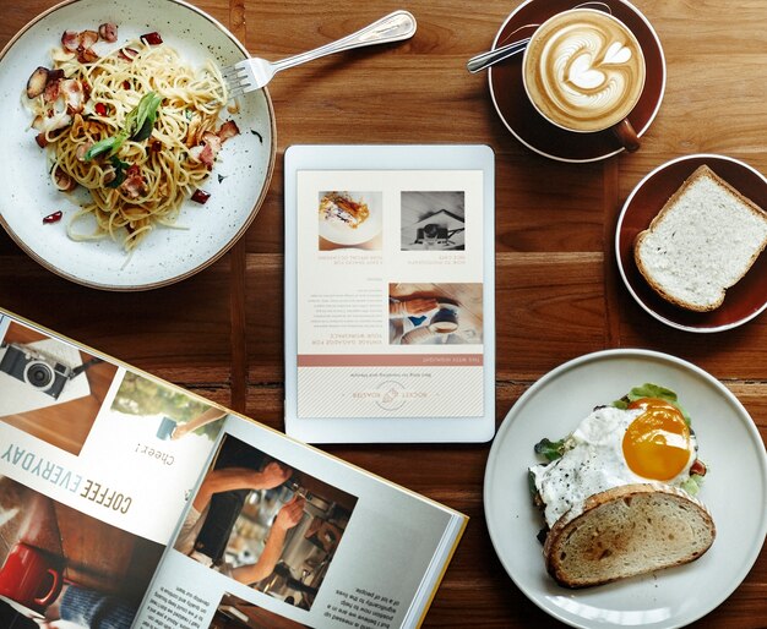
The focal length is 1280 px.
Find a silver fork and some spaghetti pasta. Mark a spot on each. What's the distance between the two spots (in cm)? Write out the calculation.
Silver fork: pixel (364, 37), depth ≈ 101.8 cm
Spaghetti pasta: pixel (130, 132), depth ≈ 97.4 cm
Offset across the image ≈ 19.6 cm
Depth offset = 101.8 - 97.4 = 4.4 cm
Total distance = sqrt(offset across the image^2 + depth offset^2) = sqrt(19.6^2 + 4.4^2) = 20.1 cm
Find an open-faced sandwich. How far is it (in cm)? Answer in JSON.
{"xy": [623, 492], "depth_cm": 99.2}
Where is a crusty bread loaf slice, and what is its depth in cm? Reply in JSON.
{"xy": [627, 535], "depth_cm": 101.6}
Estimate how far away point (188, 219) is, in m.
1.009
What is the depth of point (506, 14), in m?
1.029
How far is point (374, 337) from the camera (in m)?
1.035
